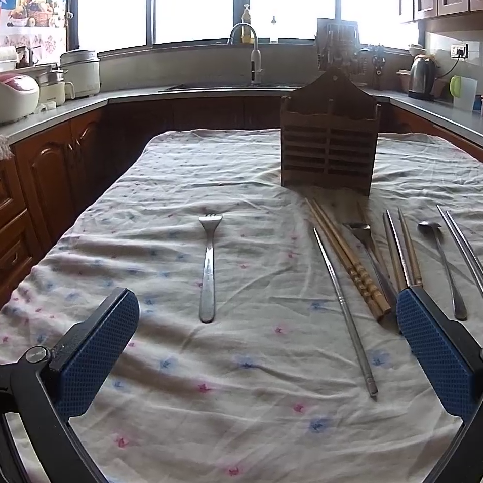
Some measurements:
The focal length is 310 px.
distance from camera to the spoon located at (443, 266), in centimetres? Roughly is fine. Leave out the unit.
30
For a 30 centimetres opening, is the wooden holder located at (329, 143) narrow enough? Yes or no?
yes
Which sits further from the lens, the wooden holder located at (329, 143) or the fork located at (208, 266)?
wooden holder
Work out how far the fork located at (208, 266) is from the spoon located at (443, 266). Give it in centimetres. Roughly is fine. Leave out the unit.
25
